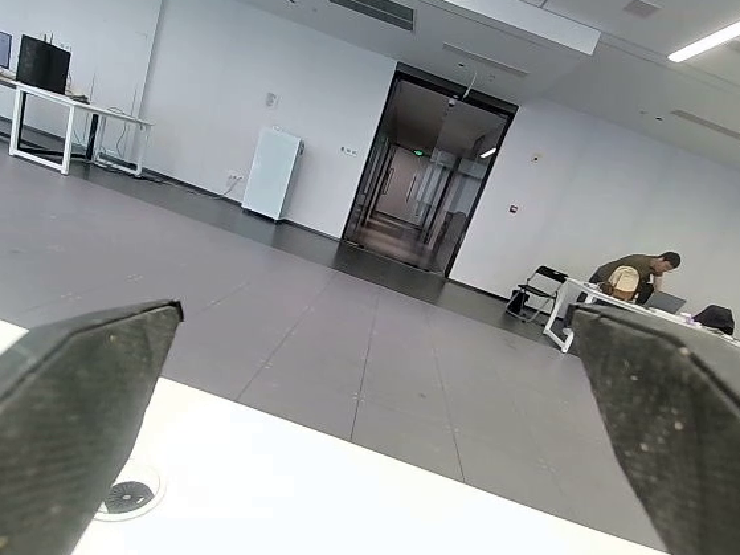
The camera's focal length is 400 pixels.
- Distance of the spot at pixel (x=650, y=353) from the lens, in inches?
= 2.6
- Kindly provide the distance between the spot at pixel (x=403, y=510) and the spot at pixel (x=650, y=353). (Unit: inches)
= 13.5
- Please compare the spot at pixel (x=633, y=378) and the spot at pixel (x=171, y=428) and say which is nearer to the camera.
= spot at pixel (x=633, y=378)
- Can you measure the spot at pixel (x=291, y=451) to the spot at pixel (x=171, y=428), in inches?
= 4.2
